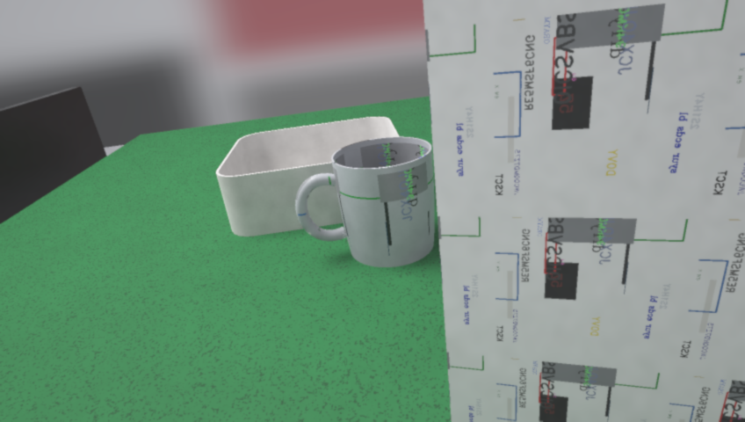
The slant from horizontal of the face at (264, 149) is 90 deg.
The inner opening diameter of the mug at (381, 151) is 8 cm.
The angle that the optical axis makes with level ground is 24 deg.
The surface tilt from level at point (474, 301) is 90 deg.
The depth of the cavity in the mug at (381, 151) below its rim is 9 cm.
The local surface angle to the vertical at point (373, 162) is 1 deg.
